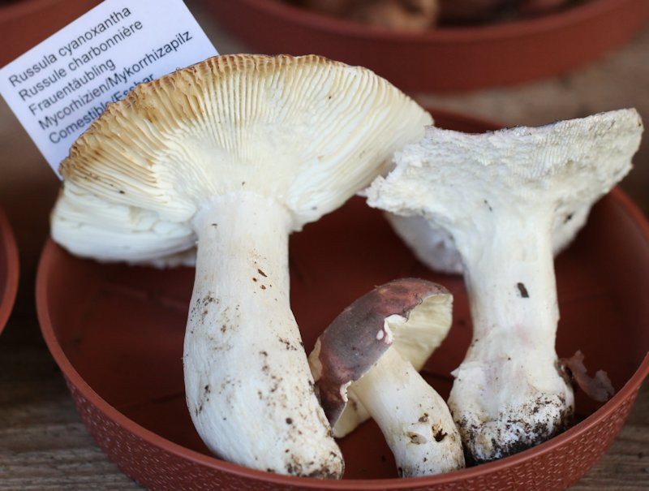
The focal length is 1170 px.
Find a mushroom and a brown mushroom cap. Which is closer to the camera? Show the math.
Mushroom: pixel (236, 223), depth ≈ 36.0 cm
Brown mushroom cap: pixel (376, 335), depth ≈ 32.4 cm
Depths: 32.4 < 36.0
Answer: brown mushroom cap
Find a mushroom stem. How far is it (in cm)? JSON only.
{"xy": [251, 346], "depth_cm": 32.9}
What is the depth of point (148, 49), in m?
0.37
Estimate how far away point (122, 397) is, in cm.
38.1
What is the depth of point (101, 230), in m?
0.39
